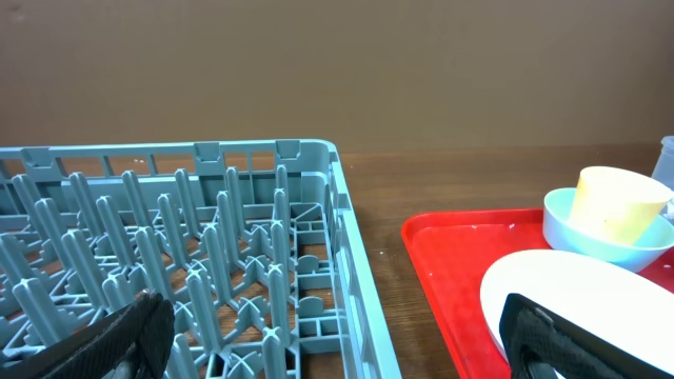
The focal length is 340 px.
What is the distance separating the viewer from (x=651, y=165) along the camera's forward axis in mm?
604

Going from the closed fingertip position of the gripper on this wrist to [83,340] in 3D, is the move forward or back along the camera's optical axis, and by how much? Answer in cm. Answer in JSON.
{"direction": "back", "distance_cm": 2.9}

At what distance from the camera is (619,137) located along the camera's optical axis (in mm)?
681

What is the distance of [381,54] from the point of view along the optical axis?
548mm

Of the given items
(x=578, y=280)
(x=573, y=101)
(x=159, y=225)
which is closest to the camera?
(x=578, y=280)

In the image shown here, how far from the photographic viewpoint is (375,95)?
58.0 cm

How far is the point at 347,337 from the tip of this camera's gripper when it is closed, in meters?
0.159

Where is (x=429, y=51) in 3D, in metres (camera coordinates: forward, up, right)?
(0.555, 0.228, 0.149)

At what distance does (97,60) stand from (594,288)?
69.6 cm

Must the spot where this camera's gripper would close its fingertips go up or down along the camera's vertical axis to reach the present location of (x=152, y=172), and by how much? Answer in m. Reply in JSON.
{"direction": "up", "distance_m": 0.056}

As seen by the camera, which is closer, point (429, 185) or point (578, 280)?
point (578, 280)

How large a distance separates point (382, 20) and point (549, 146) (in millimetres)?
419

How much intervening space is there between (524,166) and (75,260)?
0.629 m

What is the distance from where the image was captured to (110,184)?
389 mm

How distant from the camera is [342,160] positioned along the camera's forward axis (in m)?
0.598

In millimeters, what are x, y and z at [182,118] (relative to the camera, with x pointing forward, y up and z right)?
(562, 120, -256)

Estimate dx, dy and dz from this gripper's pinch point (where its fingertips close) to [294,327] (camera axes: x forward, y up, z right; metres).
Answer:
(0.189, -0.081, -0.035)

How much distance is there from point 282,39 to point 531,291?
1.534ft

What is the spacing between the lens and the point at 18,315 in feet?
0.969

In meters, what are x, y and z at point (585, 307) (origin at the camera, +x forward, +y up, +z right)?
(0.312, -0.108, 0.228)

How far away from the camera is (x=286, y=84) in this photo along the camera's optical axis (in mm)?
554

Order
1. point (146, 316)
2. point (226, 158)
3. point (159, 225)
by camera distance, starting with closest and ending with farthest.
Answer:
point (146, 316), point (159, 225), point (226, 158)

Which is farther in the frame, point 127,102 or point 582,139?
point 582,139

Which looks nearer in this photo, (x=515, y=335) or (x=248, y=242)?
(x=515, y=335)

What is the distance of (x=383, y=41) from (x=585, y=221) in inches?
14.78

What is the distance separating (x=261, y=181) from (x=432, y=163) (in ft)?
1.027

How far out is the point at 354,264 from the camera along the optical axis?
0.199m
